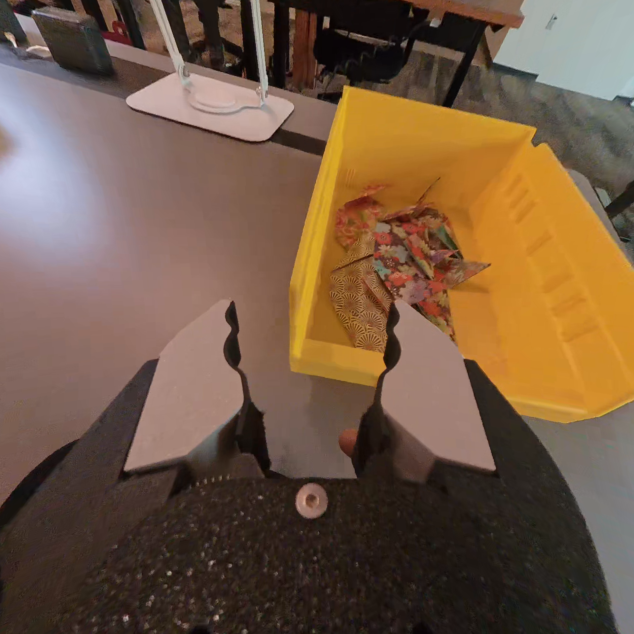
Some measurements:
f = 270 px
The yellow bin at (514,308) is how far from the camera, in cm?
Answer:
It's 24.8cm away.
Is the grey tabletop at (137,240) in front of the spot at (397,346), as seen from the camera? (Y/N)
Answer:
N.
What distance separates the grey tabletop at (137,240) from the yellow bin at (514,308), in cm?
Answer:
Roughly 37.2cm.
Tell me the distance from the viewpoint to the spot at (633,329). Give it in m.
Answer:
About 0.160m.
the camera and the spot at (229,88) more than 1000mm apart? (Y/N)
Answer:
N.
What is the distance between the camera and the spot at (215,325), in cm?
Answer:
Its depth is about 10.4cm.
